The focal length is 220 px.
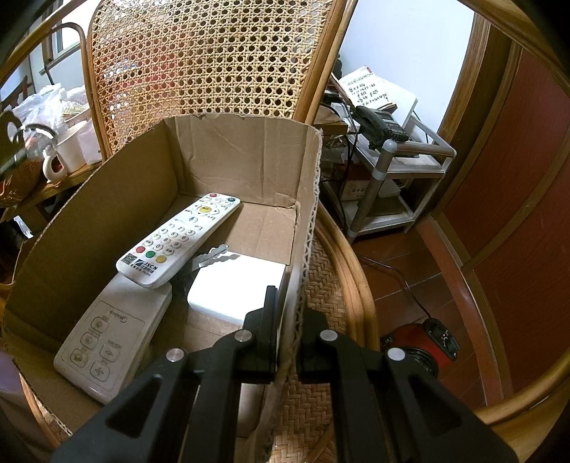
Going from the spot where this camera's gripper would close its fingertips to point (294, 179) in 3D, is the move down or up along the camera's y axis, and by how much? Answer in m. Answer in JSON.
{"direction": "up", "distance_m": 0.093}

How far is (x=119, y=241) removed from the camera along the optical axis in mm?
155

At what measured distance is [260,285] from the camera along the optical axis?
0.498 ft

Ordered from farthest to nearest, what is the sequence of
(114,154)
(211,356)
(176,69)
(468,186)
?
1. (468,186)
2. (176,69)
3. (114,154)
4. (211,356)

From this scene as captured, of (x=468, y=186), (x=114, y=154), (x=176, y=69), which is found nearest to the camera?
(x=114, y=154)

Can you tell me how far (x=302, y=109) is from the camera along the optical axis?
226 mm

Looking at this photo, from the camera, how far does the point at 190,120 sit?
180 millimetres

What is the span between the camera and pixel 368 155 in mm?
524

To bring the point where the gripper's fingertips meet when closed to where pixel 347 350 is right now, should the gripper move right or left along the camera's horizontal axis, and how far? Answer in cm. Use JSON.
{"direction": "right", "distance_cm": 2.2}

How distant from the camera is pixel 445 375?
1.548 feet

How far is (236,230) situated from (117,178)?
0.413ft

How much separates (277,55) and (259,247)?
0.222m

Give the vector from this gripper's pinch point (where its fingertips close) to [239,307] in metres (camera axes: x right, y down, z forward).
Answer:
(-0.030, 0.011, 0.011)

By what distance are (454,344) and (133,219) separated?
2.165 feet

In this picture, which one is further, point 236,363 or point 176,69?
point 176,69

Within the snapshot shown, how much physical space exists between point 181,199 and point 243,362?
220 mm

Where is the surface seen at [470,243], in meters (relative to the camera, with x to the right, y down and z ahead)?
(0.786, 0.027, 0.672)

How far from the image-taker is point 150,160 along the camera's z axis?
17.6 centimetres

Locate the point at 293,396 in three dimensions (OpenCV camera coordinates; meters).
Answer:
(0.008, 0.117, 0.130)

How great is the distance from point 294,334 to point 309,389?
0.332ft

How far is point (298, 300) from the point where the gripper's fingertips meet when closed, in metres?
0.049

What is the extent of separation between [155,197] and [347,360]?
0.222 m

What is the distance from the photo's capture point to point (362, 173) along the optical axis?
679 millimetres

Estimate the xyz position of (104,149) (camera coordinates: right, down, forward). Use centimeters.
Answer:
(-29.0, -14.2, 24.6)

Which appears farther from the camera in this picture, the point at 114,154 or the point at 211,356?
the point at 114,154

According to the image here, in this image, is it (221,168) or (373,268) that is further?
(373,268)

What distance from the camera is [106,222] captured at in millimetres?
135
